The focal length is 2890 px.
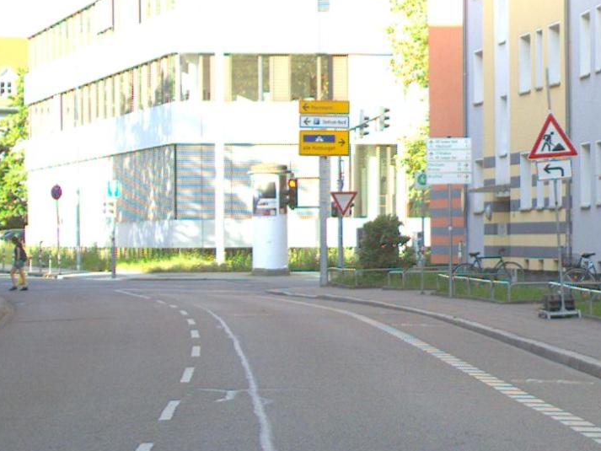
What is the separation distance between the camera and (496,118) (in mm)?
75198

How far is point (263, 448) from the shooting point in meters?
20.2

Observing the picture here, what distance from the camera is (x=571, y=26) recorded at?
65.8m

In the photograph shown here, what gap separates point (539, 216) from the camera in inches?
2737

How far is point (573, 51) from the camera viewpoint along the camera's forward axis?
65728 mm

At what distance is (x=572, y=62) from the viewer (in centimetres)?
6587
